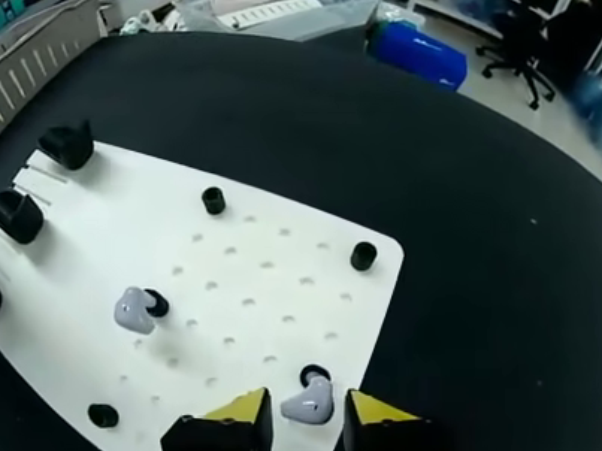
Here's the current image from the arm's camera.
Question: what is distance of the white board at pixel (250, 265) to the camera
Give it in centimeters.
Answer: Roughly 14.9cm.

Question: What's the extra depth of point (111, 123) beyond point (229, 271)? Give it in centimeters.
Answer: Roughly 7.2cm.

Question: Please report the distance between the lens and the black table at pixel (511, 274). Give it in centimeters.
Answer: Roughly 15.7cm.

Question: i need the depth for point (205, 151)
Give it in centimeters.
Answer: Roughly 19.7cm.

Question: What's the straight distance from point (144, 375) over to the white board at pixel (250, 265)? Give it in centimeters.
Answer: Roughly 7.4cm.

